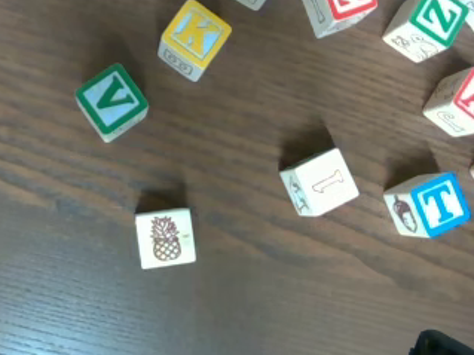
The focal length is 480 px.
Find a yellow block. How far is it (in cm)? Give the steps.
Location: (196, 34)
Edges: (175, 19), (218, 50)
Apparent span = √((218 − 175)² + (50 − 19)²) = 53 px
Actual span ≈ 3.0 cm
Depth = focal length × actual span ÷ apparent span = 480 × 3.0 ÷ 53 = 27.2 cm
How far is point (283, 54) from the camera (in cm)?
30.7
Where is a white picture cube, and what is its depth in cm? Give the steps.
Location: (318, 180)
Edges: (308, 160), (331, 210)
Apparent span = √((331 − 308)² + (210 − 160)²) = 55 px
Actual span ≈ 3.1 cm
Depth = focal length × actual span ÷ apparent span = 480 × 3.1 ÷ 55 = 27.1 cm
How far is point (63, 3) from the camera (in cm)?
29.4
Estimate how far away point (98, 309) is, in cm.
28.9
